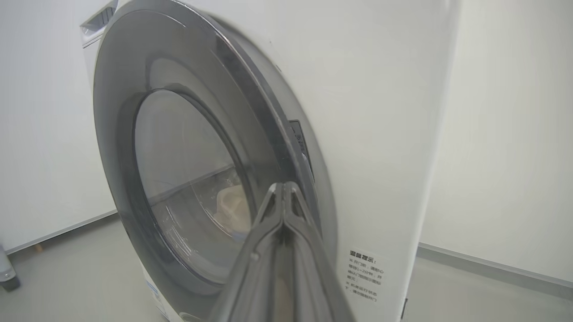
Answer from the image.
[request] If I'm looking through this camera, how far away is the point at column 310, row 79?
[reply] It's roughly 15.0 cm from the lens.
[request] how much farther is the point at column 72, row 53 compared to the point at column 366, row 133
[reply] Roughly 72.0 cm.
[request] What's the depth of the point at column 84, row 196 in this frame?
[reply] Roughly 100.2 cm from the viewpoint.
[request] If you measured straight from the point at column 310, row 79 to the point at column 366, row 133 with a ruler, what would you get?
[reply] I get 5.2 cm.
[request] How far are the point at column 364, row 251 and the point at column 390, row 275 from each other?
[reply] approx 2.5 cm
